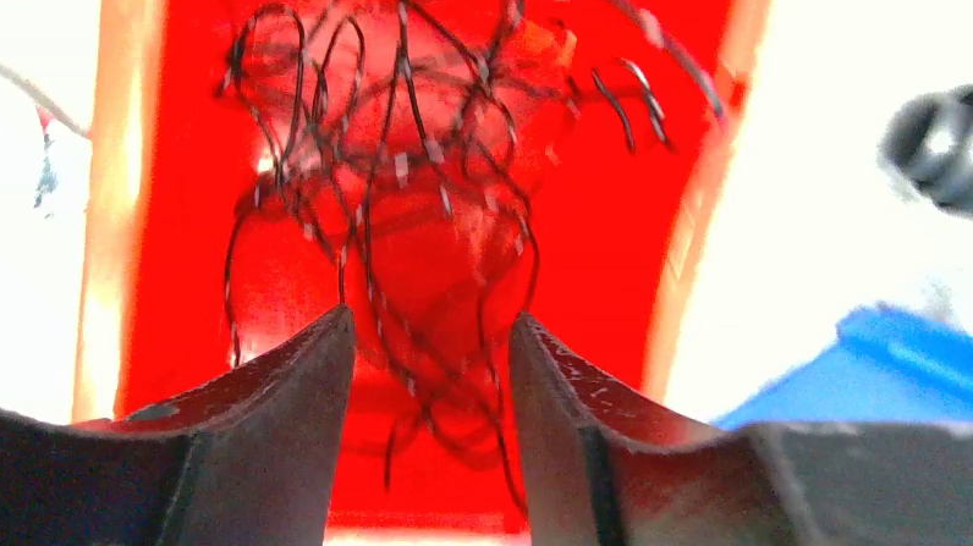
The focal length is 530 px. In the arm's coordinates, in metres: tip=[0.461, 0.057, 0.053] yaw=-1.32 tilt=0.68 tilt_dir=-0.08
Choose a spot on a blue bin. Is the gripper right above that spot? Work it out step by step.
Blue bin: pixel (891, 375)
Going straight down, the gripper lands at: (409, 281)
Offset right in the image ≈ 0.200 m
Offset up in the image ≈ -0.047 m
Image right, in the arm's axes = (cos(yaw), sin(yaw)) = (cos(-1.32), sin(-1.32)) = (0.248, -0.969)
Image up, in the arm's axes = (-sin(yaw), cos(yaw)) = (0.969, 0.248)
Move = offset right * image right + offset up * image up = 0.200 * (0.248, -0.969) + (-0.047) * (0.969, 0.248) = (0.004, -0.205) m
Goal = tip + move = (0.461, 0.057) + (0.004, -0.205) = (0.465, -0.148) m
Length of the move = sqrt(0.004^2 + (-0.205)^2) = 0.205 m
Lined up (within 0.02 m)? 0.205 >= 0.02, so no
